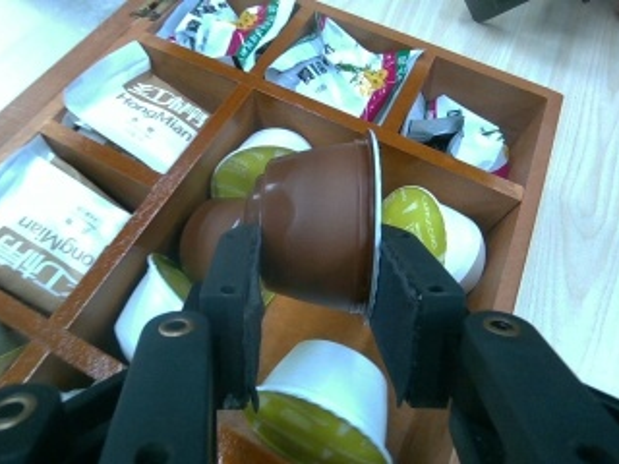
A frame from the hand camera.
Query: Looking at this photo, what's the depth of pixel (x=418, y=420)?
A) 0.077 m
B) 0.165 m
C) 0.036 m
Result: B) 0.165 m
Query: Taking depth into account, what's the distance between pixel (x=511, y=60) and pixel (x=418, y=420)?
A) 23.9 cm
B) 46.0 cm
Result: A) 23.9 cm
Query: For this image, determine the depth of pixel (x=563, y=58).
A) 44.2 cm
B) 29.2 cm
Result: B) 29.2 cm
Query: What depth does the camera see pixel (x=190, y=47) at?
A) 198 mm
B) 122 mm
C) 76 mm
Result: A) 198 mm
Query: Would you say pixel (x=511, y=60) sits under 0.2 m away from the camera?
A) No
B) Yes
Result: A) No
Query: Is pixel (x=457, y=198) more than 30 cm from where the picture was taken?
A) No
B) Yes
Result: A) No
